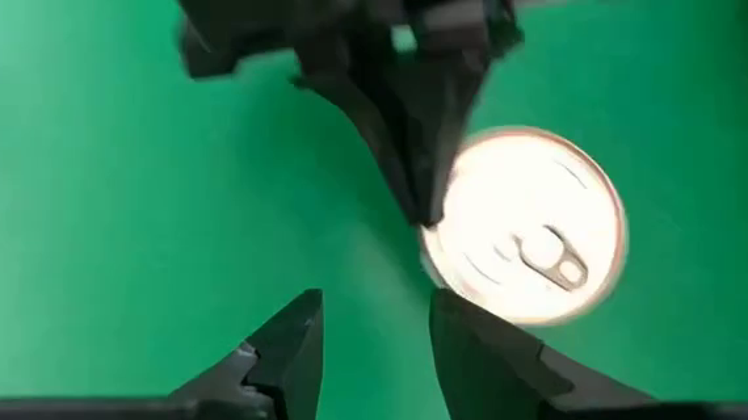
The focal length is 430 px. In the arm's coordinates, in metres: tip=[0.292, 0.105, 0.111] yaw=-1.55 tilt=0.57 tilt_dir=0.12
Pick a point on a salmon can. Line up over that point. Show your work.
Salmon can: pixel (526, 242)
Spot straight below the gripper: (371, 316)
Gap right in the picture ≈ 0.068 m
Gap up in the picture ≈ 0.031 m
Picture right, in the arm's axes = (cos(yaw), sin(yaw)) = (cos(-1.55), sin(-1.55)) = (0.021, -1.000)
Picture up, in the arm's axes = (-sin(yaw), cos(yaw)) = (1.000, 0.021)
Move = gap right · picture right + gap up · picture up = 0.068 · (0.021, -1.000) + 0.031 · (1.000, 0.021) = (0.032, -0.067) m
Target = tip + move = (0.292, 0.105) + (0.032, -0.067) = (0.324, 0.038) m
Distance to move = √(0.032² + (-0.067)²) = 0.074 m
Lined up to begin with (within 0.02 m)? 0.074 ≥ 0.02, so no
